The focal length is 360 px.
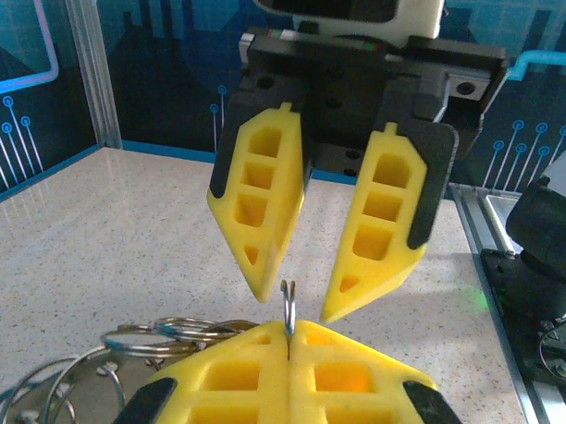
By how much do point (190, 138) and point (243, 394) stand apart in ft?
2.502

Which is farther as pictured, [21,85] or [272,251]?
[21,85]

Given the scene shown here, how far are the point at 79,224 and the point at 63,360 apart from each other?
239 millimetres

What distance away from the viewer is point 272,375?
0.066 metres

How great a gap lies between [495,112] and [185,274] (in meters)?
0.557

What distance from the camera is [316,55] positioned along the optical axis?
125mm

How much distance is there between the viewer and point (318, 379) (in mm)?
69

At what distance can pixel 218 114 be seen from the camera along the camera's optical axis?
2.391 feet

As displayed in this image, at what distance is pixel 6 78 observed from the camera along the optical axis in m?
0.575

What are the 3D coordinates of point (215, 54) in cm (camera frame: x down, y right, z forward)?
(-29.5, -12.6, 67.0)

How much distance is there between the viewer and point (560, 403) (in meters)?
0.318

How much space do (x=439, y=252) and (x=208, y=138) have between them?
0.507 m

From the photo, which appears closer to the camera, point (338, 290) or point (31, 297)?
point (338, 290)

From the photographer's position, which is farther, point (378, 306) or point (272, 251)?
point (378, 306)

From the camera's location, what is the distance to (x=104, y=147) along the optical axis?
2.626 feet

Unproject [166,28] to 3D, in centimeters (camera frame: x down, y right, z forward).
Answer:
(-34.4, -21.7, 66.6)

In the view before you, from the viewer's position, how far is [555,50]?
53.6cm
